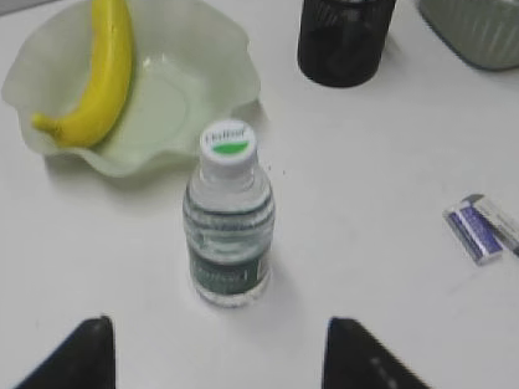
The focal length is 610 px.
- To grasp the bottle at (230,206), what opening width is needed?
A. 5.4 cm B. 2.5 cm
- A
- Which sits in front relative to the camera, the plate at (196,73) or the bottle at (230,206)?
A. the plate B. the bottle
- B
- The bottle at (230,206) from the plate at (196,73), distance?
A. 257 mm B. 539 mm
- A
